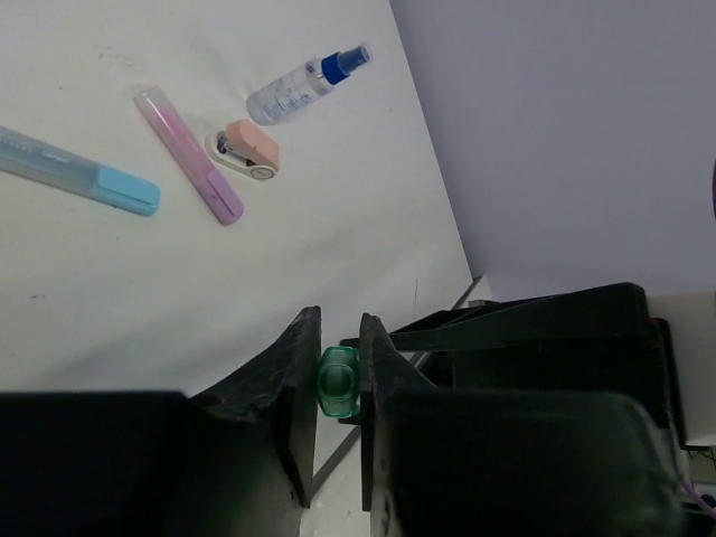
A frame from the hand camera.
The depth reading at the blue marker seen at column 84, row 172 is 0.274 m.
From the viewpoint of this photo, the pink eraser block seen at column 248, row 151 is 0.371 m away.
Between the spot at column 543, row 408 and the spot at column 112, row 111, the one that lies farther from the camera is the spot at column 112, row 111.
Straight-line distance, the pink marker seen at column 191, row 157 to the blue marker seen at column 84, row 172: 0.087 m.
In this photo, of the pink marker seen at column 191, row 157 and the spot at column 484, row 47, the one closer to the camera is the pink marker seen at column 191, row 157.
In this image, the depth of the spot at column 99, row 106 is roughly 0.302 m.
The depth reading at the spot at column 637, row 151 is 0.675 m.
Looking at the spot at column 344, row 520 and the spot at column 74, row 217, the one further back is the spot at column 344, row 520.
